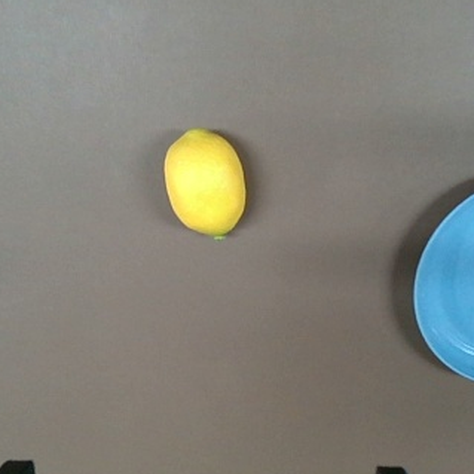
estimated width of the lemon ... 60 mm.
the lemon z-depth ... 438 mm.
